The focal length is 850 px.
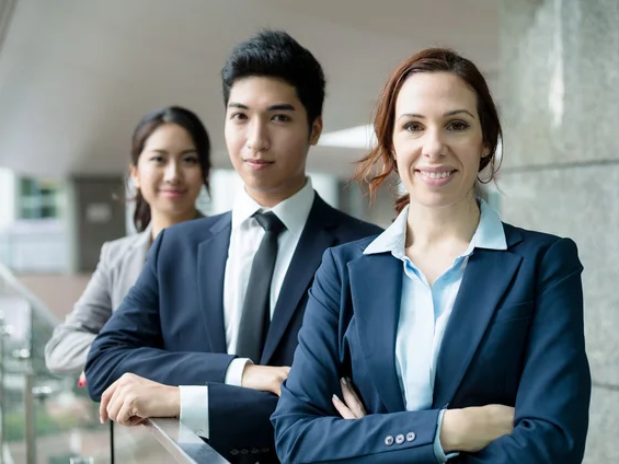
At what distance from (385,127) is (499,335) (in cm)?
44

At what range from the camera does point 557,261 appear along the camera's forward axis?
1.43m

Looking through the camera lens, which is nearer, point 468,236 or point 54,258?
point 468,236

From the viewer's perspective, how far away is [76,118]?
11.3 meters

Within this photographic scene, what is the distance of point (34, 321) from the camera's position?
3821 mm

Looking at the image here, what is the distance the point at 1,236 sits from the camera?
2607 cm

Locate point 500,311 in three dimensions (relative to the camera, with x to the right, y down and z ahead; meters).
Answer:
(0.32, 0.13, 1.42)

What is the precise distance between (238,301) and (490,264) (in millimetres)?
673

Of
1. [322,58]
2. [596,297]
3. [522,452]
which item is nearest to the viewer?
[522,452]

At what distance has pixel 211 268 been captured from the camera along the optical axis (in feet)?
6.41

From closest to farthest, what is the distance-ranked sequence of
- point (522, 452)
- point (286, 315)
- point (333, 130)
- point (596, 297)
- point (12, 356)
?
point (522, 452), point (286, 315), point (596, 297), point (12, 356), point (333, 130)

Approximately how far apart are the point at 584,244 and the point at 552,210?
0.20m

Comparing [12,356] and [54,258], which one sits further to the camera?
[54,258]

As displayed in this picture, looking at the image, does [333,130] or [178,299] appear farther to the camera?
[333,130]

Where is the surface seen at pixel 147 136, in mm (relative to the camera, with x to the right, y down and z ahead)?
(-545, -322, 2845)

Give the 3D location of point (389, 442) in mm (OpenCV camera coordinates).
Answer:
(134, 352, 1415)

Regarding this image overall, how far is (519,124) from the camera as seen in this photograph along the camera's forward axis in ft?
11.2

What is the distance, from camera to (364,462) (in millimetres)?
1440

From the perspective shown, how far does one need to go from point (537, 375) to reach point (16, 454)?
368cm

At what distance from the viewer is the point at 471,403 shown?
1433mm

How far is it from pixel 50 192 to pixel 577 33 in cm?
2610

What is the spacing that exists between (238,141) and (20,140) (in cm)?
1307

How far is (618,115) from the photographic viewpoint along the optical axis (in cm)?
305
